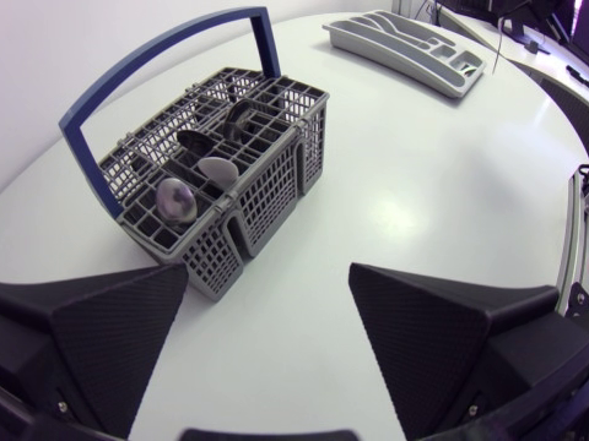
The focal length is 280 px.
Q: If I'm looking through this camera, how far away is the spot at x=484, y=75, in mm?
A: 528 millimetres
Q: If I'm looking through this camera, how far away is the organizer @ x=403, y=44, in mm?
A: 504 millimetres
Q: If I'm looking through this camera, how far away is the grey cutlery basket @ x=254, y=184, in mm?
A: 219 millimetres
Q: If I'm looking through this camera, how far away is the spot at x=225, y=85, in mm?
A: 293 millimetres
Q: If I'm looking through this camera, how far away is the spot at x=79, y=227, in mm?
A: 320 millimetres
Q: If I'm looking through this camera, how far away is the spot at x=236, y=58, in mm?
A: 561 millimetres
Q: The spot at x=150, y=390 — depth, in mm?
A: 214 millimetres
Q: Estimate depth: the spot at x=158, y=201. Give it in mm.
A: 168 millimetres
